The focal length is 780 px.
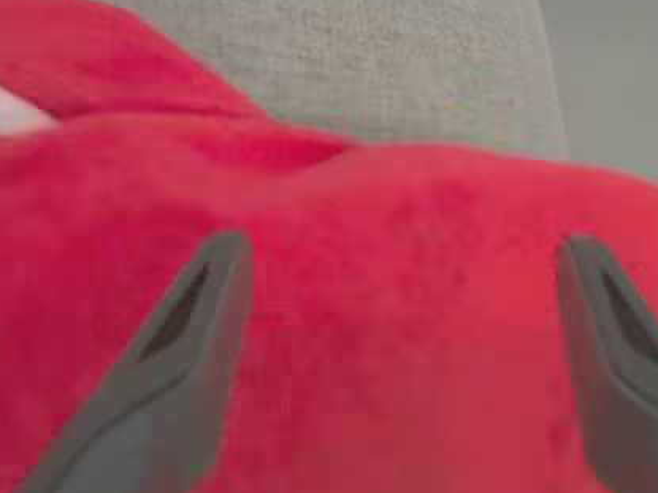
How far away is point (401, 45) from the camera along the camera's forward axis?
0.860 ft

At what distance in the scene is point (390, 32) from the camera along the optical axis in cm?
26.2

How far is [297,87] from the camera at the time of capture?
0.773ft

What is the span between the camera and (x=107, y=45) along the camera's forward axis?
190 mm

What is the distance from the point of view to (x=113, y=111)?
180 mm

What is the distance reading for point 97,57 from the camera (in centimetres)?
18.7

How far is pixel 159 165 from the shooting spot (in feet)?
0.540

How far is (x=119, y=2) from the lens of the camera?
218mm

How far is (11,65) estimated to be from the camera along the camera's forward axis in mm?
177
